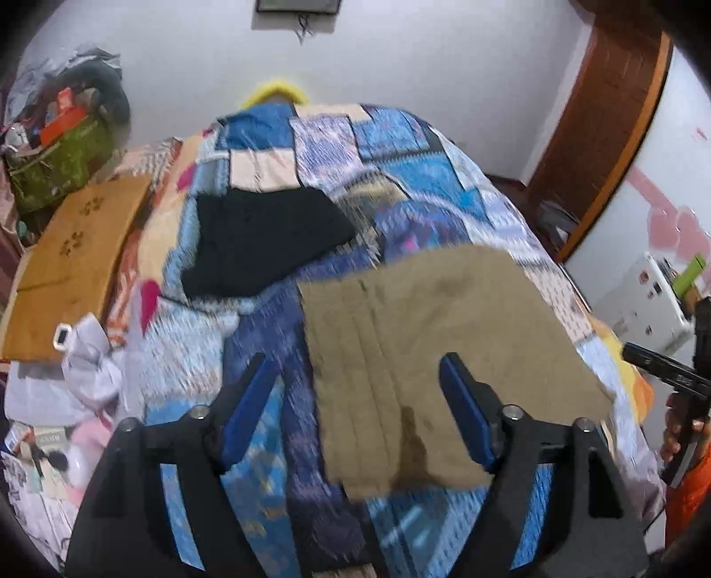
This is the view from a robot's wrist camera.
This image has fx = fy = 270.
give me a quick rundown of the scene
A bed with a blue and white patchwork-style cover has a black cloth and a larger tan cloth lying on it. There's clutter and a wooden board on the left, and a brown door on the right. Gripper fingers show at the bottom, and another black gripper-like device pokes in from the right edge.

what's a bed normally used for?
Sleeping or resting.

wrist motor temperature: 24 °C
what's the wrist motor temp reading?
24 °C

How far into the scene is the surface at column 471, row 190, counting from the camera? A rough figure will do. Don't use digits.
Sixty centimetres

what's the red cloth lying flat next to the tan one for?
It's black, not red; its purpose isn't clear.

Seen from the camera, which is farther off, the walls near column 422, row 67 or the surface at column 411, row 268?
The walls near column 422, row 67

